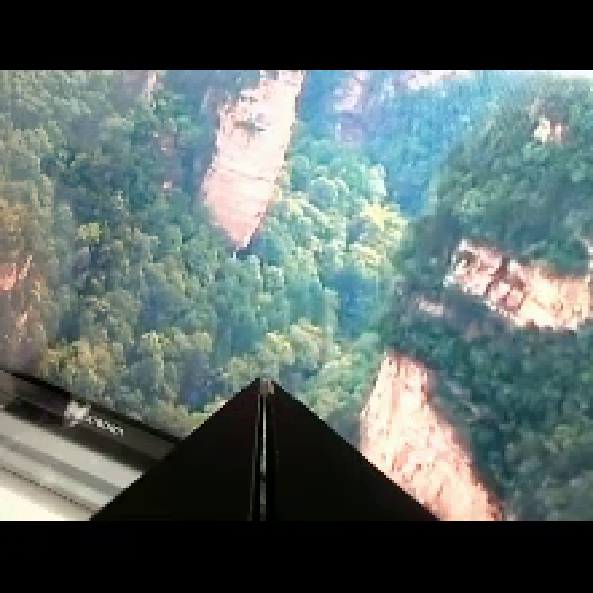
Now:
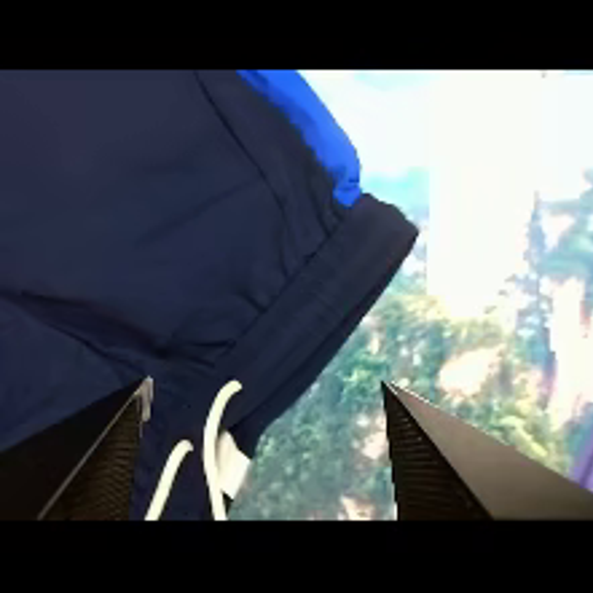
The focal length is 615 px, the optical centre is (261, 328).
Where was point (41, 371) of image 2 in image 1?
out of view
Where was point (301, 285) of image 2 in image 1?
out of view
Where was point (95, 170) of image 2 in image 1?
out of view
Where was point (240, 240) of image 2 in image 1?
out of view
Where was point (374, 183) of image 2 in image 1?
out of view
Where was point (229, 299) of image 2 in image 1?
out of view
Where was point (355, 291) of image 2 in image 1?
out of view
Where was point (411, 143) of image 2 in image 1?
out of view
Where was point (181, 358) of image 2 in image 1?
out of view
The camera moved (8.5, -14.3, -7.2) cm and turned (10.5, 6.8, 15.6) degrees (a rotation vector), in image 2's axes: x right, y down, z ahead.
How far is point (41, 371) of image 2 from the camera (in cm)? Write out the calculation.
Match in image 1: out of view, so can't triangulate
Depth: about 37.1 cm
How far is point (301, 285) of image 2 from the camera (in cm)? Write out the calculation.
Match in image 1: out of view, so can't triangulate
Depth: about 37.7 cm
